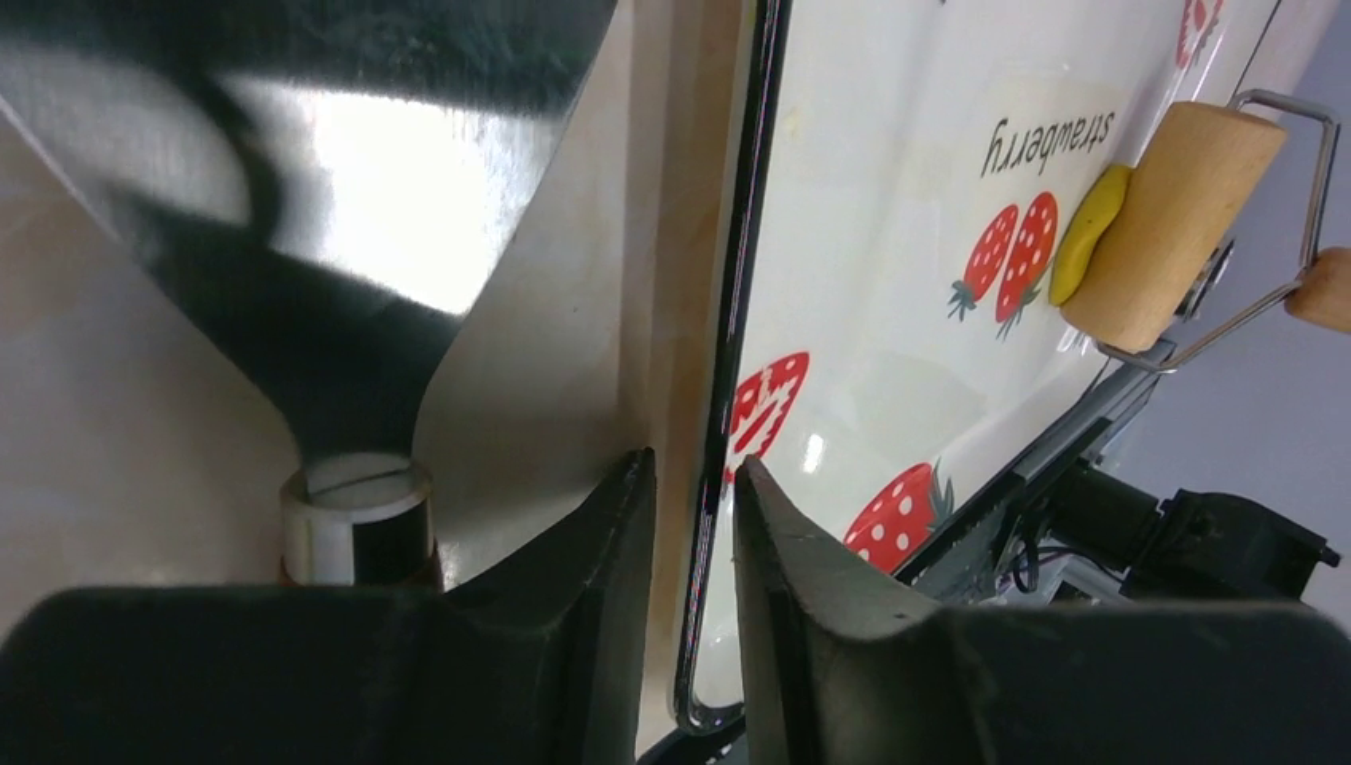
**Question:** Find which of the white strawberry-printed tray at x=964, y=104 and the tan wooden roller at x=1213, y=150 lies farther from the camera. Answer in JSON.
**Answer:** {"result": "tan wooden roller"}

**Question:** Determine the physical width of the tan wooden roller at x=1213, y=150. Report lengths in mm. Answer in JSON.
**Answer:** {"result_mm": 37}

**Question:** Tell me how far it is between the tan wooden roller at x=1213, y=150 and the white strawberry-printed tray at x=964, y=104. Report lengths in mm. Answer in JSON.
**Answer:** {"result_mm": 146}

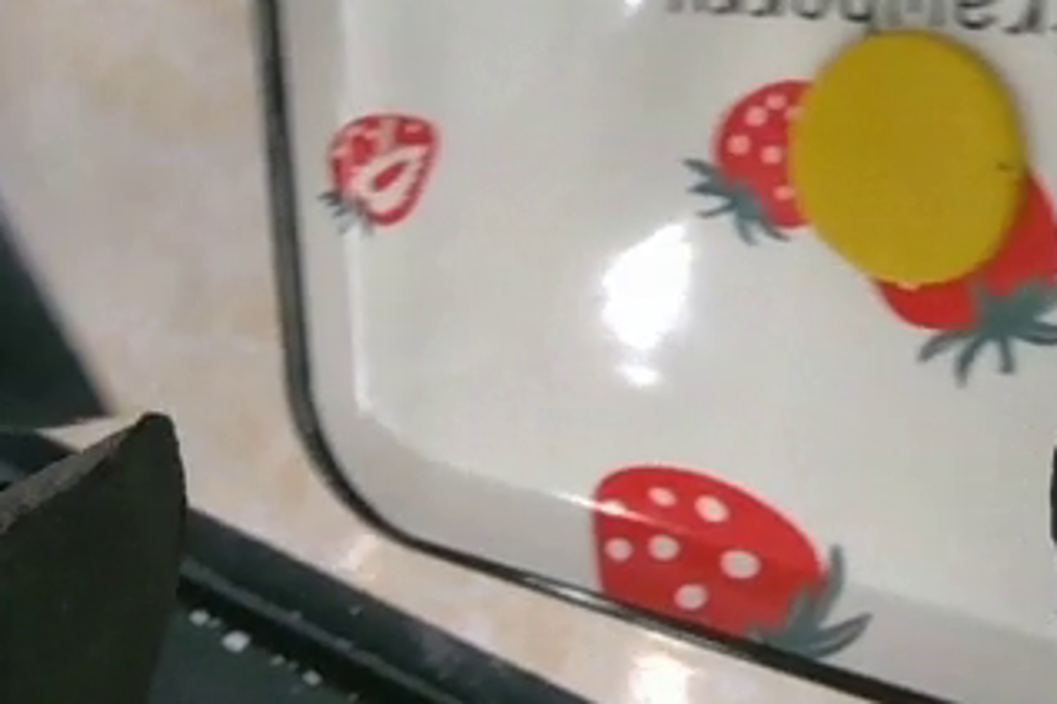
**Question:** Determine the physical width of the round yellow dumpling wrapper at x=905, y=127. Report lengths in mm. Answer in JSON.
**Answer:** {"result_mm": 53}

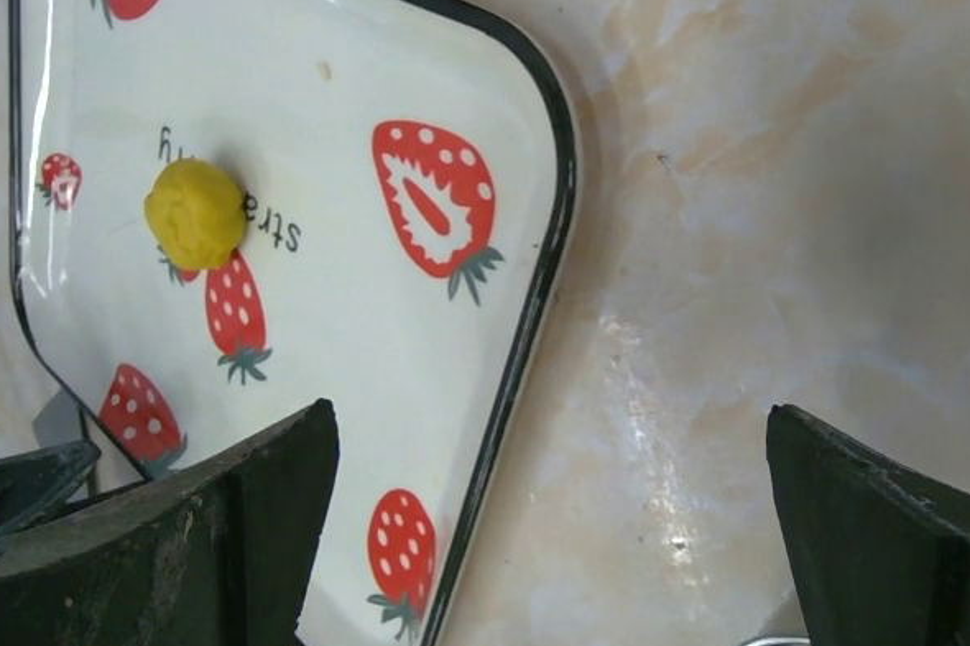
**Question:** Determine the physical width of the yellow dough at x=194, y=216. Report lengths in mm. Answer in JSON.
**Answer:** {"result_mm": 39}

